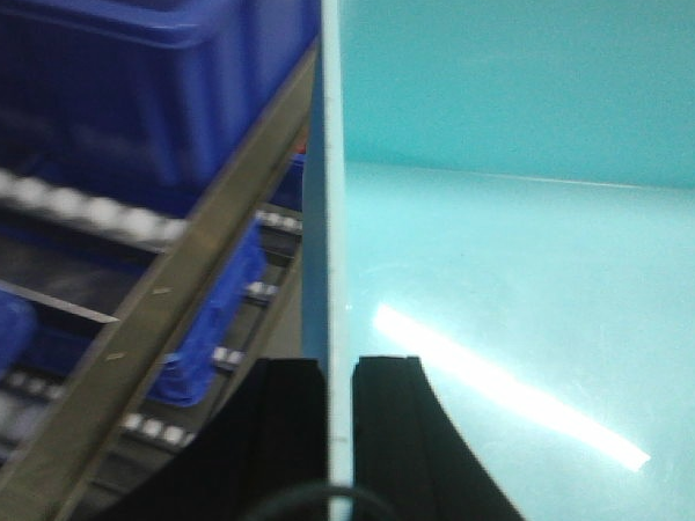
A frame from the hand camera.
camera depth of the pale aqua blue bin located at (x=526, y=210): 24.6 cm
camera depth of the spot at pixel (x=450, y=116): 23.6 cm
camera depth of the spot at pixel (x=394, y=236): 23.7 cm
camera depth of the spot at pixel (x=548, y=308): 22.7 cm
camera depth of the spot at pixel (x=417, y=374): 10.4 cm
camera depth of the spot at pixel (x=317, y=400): 10.0 cm
